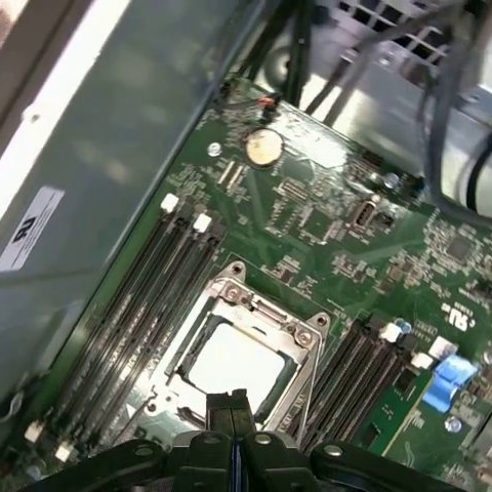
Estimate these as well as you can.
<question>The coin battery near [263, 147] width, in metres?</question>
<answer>Roughly 0.020 m.</answer>
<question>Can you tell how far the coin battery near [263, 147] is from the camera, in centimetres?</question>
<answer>Roughly 22.5 cm.</answer>
